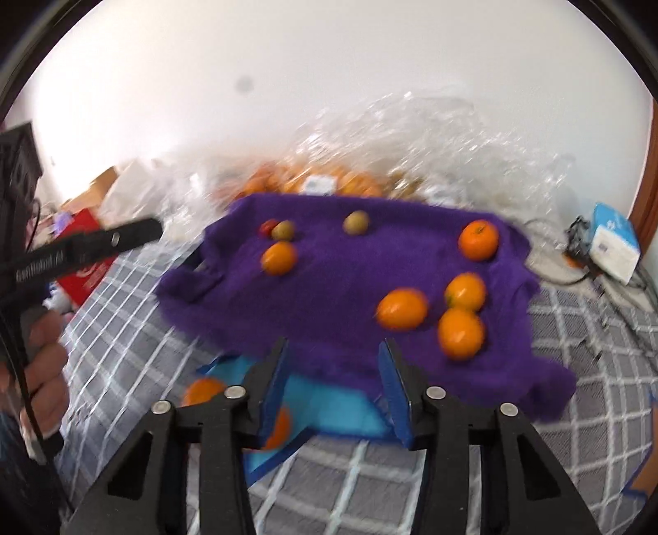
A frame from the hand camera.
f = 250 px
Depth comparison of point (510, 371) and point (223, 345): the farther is point (223, 345).
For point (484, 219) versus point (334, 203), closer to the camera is point (484, 219).
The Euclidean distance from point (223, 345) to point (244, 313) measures 4 cm.
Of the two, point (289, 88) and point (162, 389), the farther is point (289, 88).
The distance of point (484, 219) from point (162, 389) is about 37 cm.
